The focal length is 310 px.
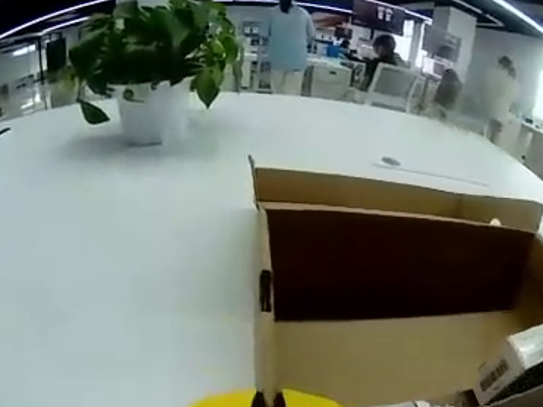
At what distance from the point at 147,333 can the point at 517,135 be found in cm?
449.3

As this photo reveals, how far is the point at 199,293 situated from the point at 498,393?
0.835 feet

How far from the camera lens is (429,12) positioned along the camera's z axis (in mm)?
4884

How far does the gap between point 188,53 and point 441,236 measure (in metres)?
0.467

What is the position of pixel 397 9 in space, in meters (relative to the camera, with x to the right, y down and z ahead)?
(1.326, -2.152, 2.660)

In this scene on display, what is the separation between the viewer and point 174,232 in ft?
1.097

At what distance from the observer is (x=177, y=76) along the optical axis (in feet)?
1.609

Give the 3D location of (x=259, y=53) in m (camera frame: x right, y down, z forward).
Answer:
(-0.108, -1.438, 2.695)

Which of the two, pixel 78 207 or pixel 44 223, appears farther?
pixel 78 207

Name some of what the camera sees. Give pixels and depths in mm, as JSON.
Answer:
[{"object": "white table", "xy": [51, 262], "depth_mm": 272}]

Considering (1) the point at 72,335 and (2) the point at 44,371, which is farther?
(1) the point at 72,335

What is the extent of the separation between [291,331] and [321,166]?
357 millimetres

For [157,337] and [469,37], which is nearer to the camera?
[157,337]

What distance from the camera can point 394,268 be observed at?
0.739ft

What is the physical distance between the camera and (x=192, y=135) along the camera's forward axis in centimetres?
62.0

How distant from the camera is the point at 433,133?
87.9 centimetres

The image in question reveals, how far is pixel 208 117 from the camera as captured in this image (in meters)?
0.748

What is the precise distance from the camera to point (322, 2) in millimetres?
5270
